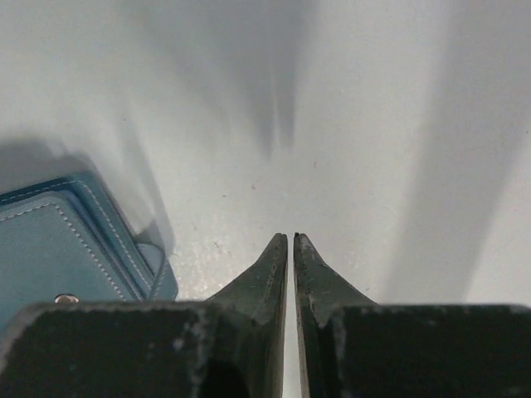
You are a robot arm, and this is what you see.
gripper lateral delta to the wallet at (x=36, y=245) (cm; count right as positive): -10
